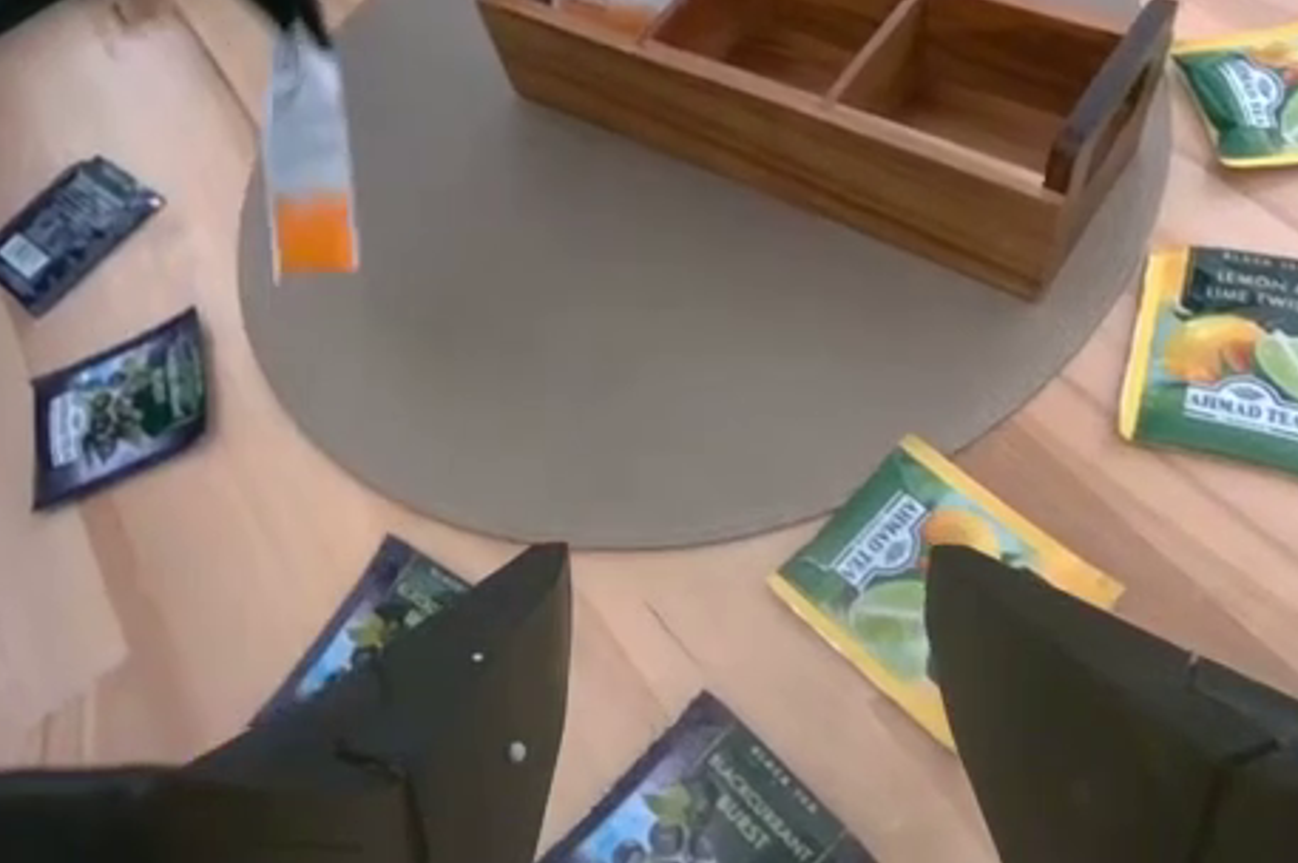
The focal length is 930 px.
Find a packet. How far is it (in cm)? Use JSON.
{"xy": [305, 163], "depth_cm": 29.4}
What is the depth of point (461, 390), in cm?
33.6
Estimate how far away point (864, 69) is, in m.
0.31
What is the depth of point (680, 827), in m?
0.25
